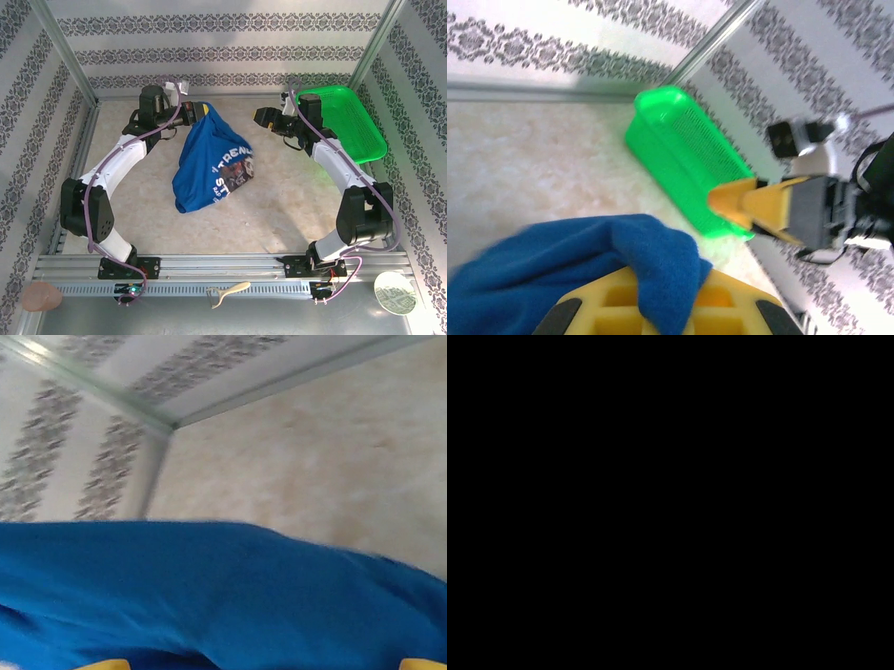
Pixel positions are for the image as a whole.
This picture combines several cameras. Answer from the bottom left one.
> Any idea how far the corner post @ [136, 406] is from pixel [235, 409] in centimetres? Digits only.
27
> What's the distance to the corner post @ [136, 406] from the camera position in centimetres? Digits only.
86
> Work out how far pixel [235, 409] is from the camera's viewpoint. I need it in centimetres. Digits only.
67
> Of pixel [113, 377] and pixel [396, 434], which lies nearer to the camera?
pixel [396, 434]
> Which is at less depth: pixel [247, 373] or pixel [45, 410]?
pixel [247, 373]
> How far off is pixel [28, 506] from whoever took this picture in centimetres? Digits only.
76
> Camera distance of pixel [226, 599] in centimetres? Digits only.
20
